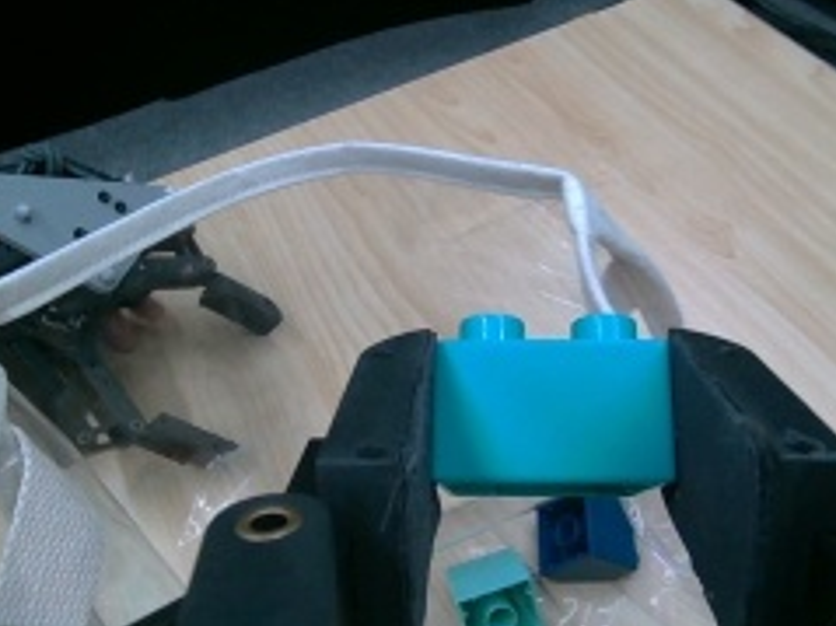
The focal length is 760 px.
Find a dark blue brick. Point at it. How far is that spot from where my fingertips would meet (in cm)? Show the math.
Where the fingertips would meet: at (544, 394), depth ≈ 11.2 cm
Dark blue brick: at (585, 536), depth ≈ 31.7 cm
Ahead = object depth - fingertip depth = 31.7 - 11.2 = 20.5 cm
Right of the fingertips ≈ 3.4 cm
Down from the fingertips ≈ 7.5 cm
Straight-line distance = √(ahead² + right² + down²) = √(20.5² + 3.4² + 7.5²) = 22.1 cm
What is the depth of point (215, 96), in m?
1.502
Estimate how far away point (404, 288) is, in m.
0.431
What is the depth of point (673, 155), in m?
0.490
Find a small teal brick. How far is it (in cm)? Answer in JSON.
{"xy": [498, 603], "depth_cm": 30.5}
